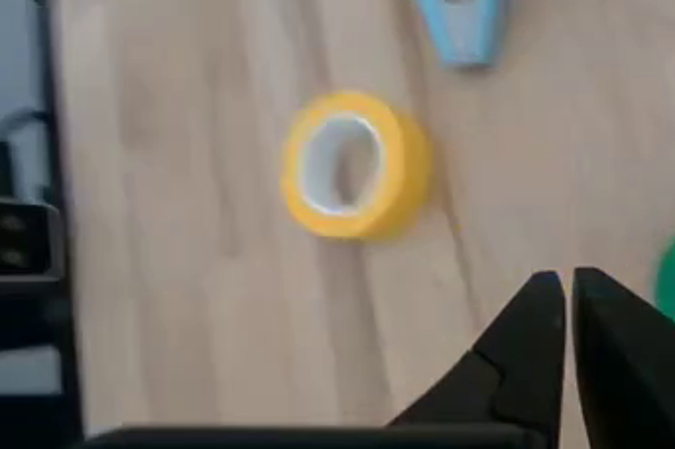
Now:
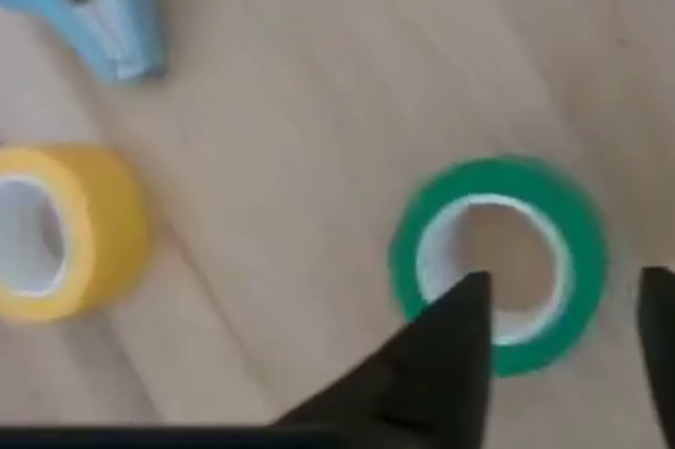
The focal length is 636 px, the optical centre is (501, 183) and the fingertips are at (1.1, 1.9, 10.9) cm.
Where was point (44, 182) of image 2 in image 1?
[377, 129]
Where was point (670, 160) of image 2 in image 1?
out of view
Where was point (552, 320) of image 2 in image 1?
out of view
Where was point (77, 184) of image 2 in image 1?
[400, 139]
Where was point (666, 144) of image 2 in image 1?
out of view
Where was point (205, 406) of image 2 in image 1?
[423, 356]
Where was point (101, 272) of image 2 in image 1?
[388, 212]
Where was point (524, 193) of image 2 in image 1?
out of view
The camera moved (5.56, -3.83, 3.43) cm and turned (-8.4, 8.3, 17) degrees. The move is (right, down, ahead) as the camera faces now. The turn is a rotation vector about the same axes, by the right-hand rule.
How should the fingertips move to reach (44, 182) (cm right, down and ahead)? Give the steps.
Match in image 1: (377, 129)
Lens distortion: small
Corrected for the turn = (377, 129) rotated by (8.4, -8.3, -17) degrees = (250, 86)
Parallax in x = 250 - 44 = 206 px
Pixels from centre = 250 - 501 = -251 px
Depth = (focal length · move right - pixels from centre · move ahead) / parallax = (636 · 5.56 - (-251) · 3.43) / 206 = (3536.16 - (-860.93)) / 206 = 4397.09 / 206 = 21.3 cm
Right of the camera ≈ -15.5 cm
Down from the camera ≈ 0.0 cm
From the fingertips = (right, down, depth) - fingertips = (-15.5, 0.0, 21.3) - (1.1, 1.9, 10.9) = (-16.6, -1.9, 10.4) cm
If I closed now, would that point be between the fingertips? no
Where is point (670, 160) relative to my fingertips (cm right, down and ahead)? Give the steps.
Match in image 1: out of view, so can't triangulate
Estimated depth ≈ 18.6 cm
Right of the camera = (x - centre x) · depth / focal length = (670 - 501) · 18.6 / 636 = 4.9 cm
Down from the camera = (y - centre y) · depth / focal length = (160 - 183) · 18.6 / 636 = -0.7 cm
From the fingertips = (right, down, depth) - fingertips = (4.9, -0.7, 18.6) - (1.1, 1.9, 10.9) = (3.8, -2.6, 7.7) cm
If I closed now, would that point be between the fingertips? no
